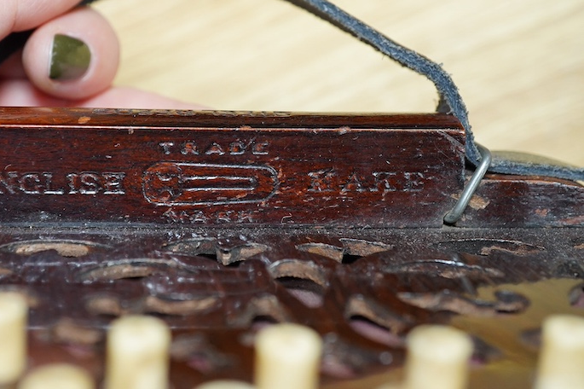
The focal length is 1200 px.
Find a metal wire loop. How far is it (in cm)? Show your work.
Location: (470, 187)
Edges: (449, 224), (489, 151)
Apparent size = √((489 − 449)² + (224 − 151)²) = 83 px
Real size ≈ 1.4 cm
Distance = focal length × real size ÷ apparent size = 1200 × 1.4 ÷ 83 = 20.2 cm
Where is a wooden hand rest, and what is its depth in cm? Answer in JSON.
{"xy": [187, 167], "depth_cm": 20.1}
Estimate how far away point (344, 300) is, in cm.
18.7
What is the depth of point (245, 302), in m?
0.19
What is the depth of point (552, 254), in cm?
20.2
